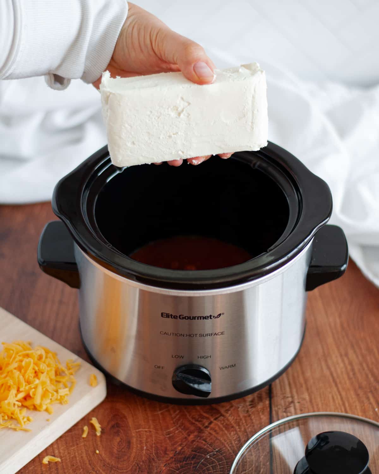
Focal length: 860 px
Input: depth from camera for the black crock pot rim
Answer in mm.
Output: 589 millimetres.
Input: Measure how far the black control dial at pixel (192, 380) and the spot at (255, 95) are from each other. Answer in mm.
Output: 214 millimetres.
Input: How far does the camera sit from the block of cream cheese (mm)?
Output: 603 millimetres.
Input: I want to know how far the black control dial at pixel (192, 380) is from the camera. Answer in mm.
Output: 640 millimetres.
